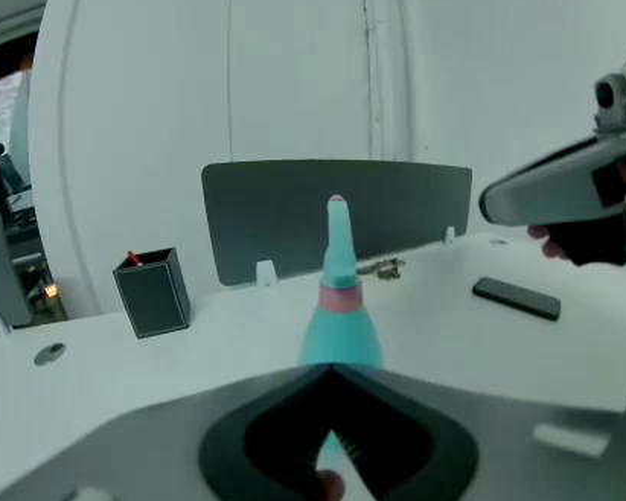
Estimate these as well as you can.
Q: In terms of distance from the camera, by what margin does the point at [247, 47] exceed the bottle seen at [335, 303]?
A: by 37.0 centimetres
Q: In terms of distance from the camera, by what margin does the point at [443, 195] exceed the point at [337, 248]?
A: by 48.2 centimetres
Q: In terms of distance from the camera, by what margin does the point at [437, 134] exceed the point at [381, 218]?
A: by 25.3 centimetres
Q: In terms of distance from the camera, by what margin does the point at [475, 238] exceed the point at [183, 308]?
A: by 38.5 centimetres
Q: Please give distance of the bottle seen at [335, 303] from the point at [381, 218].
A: About 44.8 centimetres apart.
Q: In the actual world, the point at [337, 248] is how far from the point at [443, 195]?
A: I get 63.3 centimetres.
